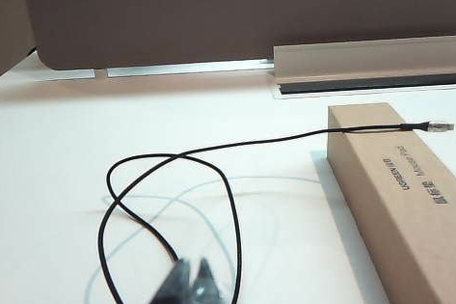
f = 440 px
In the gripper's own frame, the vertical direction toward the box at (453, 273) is down.
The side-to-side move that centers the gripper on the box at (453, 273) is 13 cm to the right.
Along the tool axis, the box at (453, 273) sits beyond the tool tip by 11 cm.
